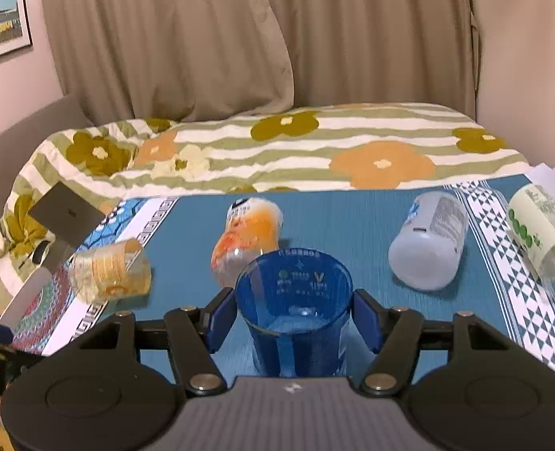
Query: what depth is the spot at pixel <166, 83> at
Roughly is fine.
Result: 54 inches.
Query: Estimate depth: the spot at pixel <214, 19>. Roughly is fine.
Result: 43 inches.
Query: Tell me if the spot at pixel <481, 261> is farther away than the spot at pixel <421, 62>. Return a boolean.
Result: False
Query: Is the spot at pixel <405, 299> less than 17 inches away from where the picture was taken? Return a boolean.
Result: True
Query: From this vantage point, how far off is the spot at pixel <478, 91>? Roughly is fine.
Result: 41 inches.
